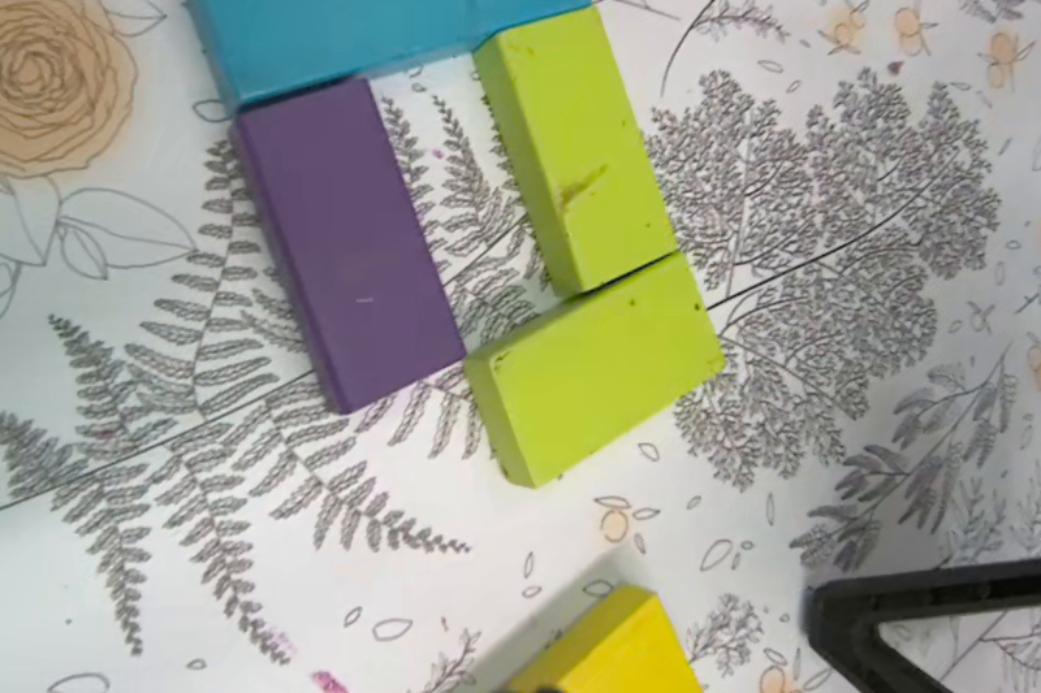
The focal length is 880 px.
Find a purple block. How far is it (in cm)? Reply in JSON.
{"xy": [350, 239], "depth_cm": 17.9}
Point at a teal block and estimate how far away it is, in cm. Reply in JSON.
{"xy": [379, 3], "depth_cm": 18.9}
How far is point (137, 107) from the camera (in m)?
0.18
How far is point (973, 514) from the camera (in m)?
0.27
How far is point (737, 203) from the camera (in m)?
0.24
